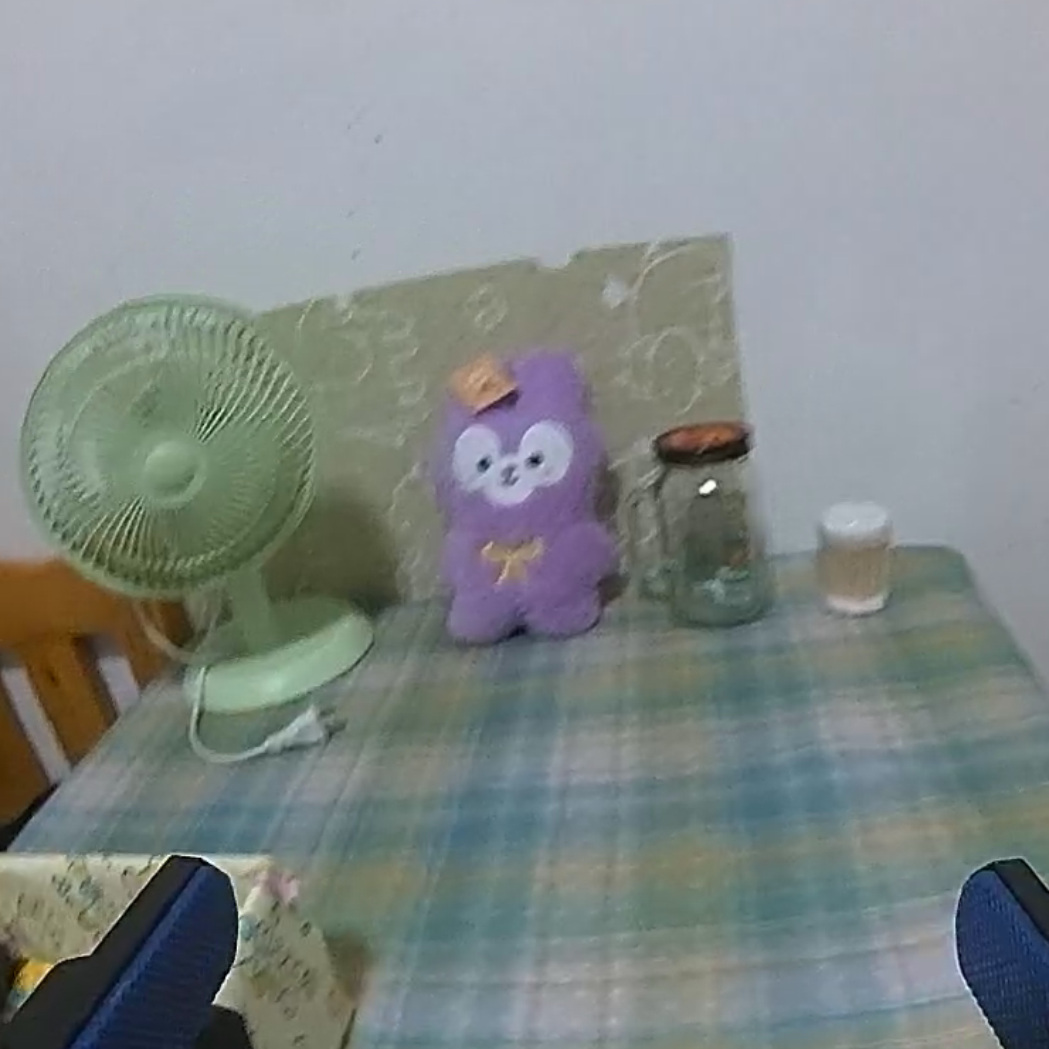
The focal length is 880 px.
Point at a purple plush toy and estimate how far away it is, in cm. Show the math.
Location: (518, 469)
Opposite edges: (509, 362), (536, 633)
Size in the image = √((536 - 509)² + (633 - 362)²) = 272 px
Actual size ≈ 21.6 cm
Depth = focal length × actual size / size in the image = 880 × 21.6 / 272 = 69.9 cm
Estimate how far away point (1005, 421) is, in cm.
68.6
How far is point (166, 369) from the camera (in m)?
0.509
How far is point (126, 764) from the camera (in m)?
0.592
